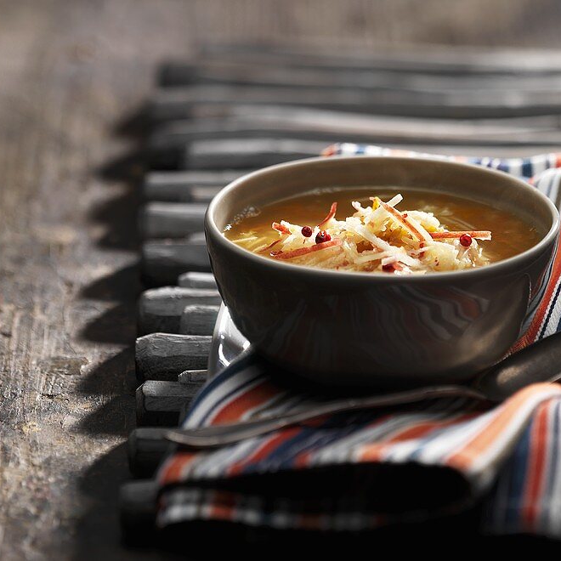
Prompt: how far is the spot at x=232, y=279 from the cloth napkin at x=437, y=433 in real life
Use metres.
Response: About 0.109 metres apart.

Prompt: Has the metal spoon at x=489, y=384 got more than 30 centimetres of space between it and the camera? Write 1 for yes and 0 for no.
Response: 1

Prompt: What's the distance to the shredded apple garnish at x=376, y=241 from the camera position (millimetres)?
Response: Its depth is about 649 millimetres.

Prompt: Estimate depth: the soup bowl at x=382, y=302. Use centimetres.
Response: Roughly 60.8 centimetres.

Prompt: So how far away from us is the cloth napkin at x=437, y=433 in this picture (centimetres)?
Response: It's roughly 59.3 centimetres from the lens.

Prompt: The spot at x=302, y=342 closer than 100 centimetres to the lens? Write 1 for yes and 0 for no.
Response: 1

